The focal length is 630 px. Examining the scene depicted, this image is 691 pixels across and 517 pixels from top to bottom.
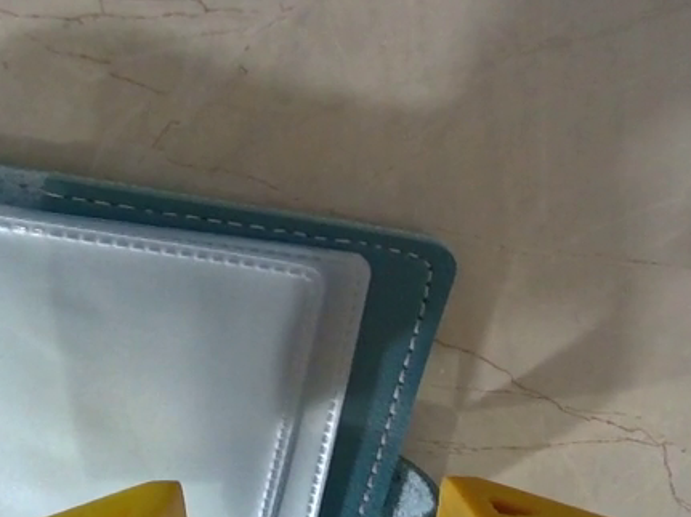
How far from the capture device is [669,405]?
114mm

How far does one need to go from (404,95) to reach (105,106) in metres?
0.041

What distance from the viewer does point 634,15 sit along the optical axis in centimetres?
8.7

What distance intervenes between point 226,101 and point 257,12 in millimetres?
12

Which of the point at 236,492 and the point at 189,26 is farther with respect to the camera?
the point at 236,492

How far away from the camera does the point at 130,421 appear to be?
9.4cm

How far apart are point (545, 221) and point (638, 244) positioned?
0.016 metres

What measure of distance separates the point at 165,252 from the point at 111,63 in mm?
26

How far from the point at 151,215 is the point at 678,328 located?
0.285 ft

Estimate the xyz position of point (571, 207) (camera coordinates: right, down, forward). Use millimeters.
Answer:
(34, -8, 97)

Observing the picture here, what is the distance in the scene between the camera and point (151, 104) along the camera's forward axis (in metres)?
0.084

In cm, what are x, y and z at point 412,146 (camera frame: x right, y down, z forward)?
(0.9, -1.6, 9.0)

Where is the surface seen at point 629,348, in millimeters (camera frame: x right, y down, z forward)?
(47, 15, 108)

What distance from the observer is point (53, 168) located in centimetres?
8.5

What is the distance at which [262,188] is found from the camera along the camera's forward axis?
90 millimetres

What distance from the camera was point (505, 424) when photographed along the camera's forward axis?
4.39 inches

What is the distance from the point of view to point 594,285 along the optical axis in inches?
4.04

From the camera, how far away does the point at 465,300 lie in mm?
101

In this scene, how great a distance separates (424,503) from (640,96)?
70 millimetres
